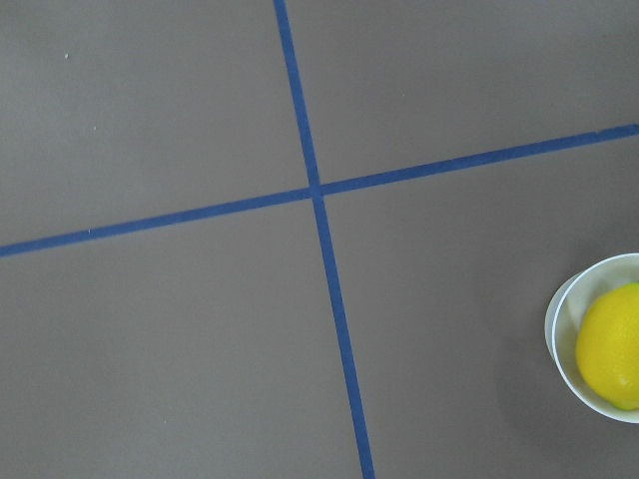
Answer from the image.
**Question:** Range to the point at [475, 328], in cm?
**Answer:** 38.1 cm.

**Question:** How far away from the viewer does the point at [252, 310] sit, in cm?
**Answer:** 39.4 cm.

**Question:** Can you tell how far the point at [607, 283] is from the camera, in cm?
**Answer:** 36.1 cm.

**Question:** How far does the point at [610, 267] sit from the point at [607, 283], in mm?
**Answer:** 13 mm.

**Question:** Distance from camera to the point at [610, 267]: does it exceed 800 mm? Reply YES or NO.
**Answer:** NO.

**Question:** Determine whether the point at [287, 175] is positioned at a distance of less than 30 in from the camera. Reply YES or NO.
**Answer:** YES.

